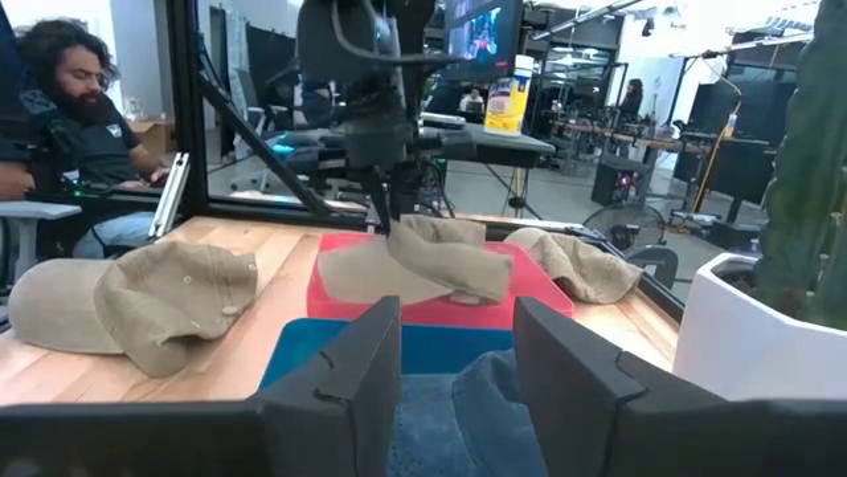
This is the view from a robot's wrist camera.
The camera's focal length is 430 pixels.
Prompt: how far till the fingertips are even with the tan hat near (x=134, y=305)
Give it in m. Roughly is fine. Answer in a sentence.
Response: Only counting the approach direction, the tan hat near (x=134, y=305) is forward of the fingertip plane by 0.23 m.

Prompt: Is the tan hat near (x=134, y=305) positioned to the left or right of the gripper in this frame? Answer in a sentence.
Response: In the photo, the tan hat near (x=134, y=305) is found to the left of the gripper.

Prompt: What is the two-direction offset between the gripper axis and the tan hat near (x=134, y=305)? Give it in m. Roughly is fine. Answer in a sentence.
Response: Move the gripper 0.26 m to the left and 0.13 m down.

